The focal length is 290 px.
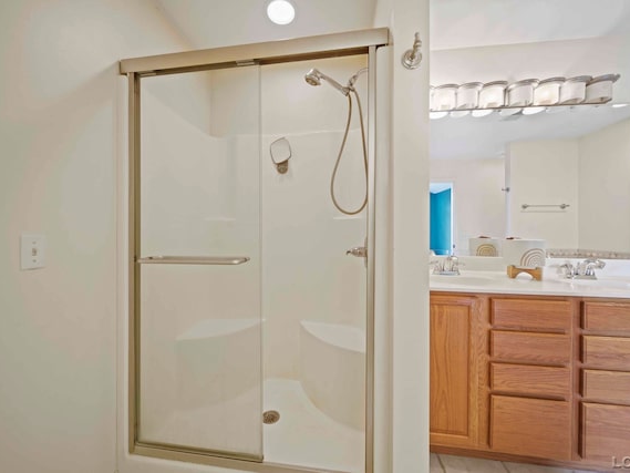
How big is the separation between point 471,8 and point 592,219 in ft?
5.19

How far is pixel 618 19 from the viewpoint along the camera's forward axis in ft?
5.99

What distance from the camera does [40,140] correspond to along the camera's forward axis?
99 cm

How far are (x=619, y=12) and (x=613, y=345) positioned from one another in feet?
6.35

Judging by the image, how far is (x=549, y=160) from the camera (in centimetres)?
203

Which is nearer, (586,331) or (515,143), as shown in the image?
(586,331)

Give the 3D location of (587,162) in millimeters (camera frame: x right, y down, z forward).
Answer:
(1815, -496, 1990)

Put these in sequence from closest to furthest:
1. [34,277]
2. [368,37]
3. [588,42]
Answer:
[34,277]
[368,37]
[588,42]

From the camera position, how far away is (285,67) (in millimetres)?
1578

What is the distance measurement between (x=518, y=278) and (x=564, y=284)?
0.72 feet

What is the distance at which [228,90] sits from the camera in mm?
1341

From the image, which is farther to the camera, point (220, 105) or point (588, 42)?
point (588, 42)

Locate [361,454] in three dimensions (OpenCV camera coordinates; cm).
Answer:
(21, 100, 133)

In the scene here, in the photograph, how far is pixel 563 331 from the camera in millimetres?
1495

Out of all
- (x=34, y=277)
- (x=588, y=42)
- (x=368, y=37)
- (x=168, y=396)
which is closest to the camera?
(x=34, y=277)

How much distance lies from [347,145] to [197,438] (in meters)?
1.79

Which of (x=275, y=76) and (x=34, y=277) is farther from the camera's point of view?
(x=275, y=76)

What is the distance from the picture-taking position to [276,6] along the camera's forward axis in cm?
169

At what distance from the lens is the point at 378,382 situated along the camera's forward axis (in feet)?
4.01

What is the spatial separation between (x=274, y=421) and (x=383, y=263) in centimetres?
109

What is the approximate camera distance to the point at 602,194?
1.99 meters

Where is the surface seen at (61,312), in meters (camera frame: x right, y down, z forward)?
(-0.97, 0.29, 1.08)

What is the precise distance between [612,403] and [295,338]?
165cm
